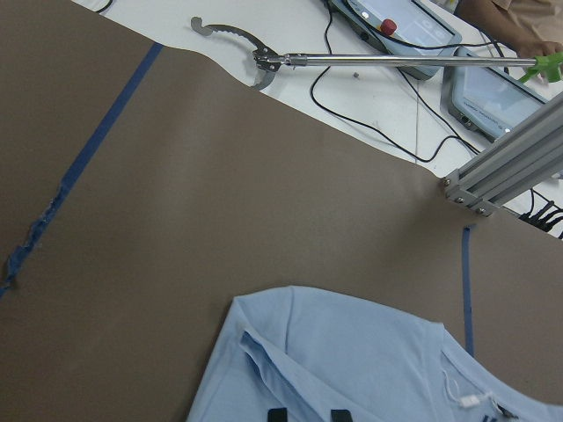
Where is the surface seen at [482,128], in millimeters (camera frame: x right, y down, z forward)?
(383, -162, 781)

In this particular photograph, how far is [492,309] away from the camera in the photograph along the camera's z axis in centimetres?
44.2

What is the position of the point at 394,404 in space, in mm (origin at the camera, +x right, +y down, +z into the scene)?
(94, 161, 343)

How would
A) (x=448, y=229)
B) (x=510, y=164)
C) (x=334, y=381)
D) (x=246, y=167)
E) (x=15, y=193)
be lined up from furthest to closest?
(x=448, y=229) → (x=510, y=164) → (x=246, y=167) → (x=334, y=381) → (x=15, y=193)

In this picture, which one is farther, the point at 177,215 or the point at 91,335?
the point at 177,215

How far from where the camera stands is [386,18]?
809mm

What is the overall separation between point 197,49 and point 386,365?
1.643ft

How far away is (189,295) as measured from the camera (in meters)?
0.32

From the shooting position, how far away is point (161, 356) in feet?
0.95

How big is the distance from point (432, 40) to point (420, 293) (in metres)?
0.64

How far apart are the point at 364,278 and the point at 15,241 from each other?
290mm

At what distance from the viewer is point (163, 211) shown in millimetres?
342

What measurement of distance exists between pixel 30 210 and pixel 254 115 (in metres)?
0.23

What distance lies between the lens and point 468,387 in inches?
15.03

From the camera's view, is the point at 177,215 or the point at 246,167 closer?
the point at 177,215

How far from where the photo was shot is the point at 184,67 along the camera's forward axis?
16.89 inches

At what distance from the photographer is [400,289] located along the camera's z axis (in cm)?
40.5

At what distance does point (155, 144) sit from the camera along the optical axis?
1.215 feet

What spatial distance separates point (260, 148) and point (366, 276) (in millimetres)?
166

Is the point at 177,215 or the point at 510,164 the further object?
the point at 510,164

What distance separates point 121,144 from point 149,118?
4.1 centimetres

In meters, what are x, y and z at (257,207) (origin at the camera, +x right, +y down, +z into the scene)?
(-0.023, -0.005, 0.382)

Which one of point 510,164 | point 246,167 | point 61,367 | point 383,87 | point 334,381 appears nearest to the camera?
point 61,367
